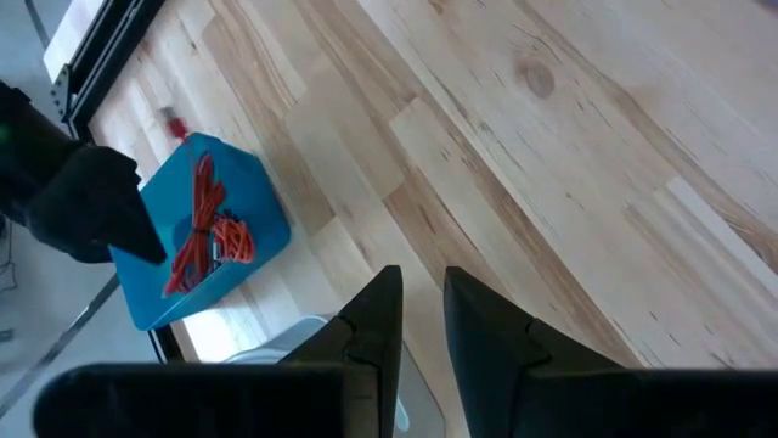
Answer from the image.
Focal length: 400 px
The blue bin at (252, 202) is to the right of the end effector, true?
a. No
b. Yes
a. No
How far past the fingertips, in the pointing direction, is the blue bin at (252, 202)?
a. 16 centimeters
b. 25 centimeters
b. 25 centimeters
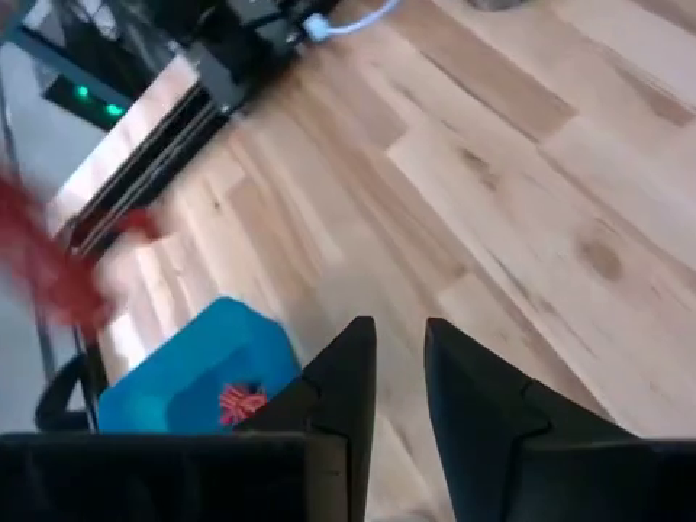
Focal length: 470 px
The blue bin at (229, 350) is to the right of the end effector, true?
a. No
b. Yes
a. No
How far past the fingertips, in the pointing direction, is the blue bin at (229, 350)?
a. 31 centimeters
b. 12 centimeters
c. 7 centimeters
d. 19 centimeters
a. 31 centimeters
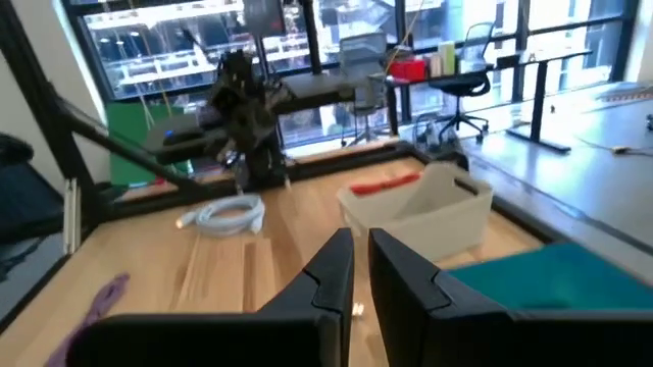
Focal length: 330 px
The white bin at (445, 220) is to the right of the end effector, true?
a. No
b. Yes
b. Yes
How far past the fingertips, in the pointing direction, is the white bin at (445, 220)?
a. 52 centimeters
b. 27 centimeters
b. 27 centimeters
